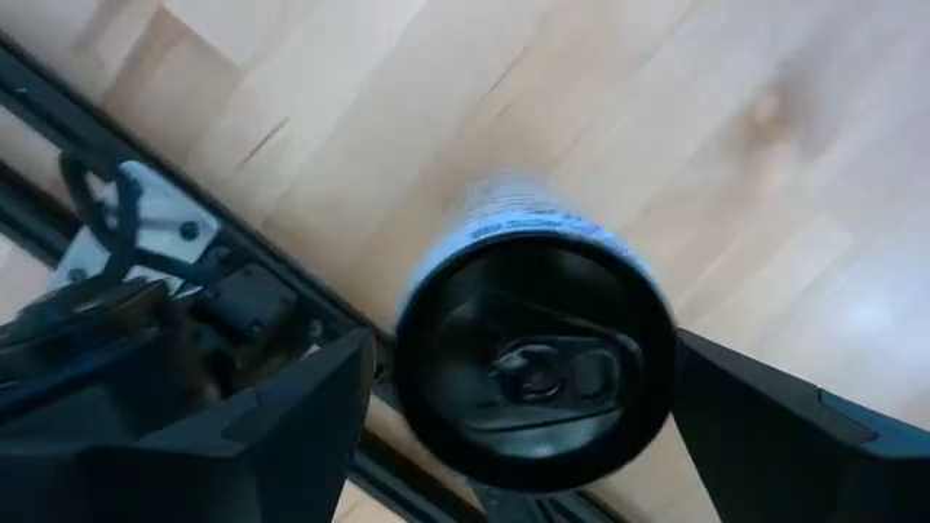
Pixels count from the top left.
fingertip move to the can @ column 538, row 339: 0.4 centimetres to the right, then 0.8 centimetres up, then 1.0 centimetres back
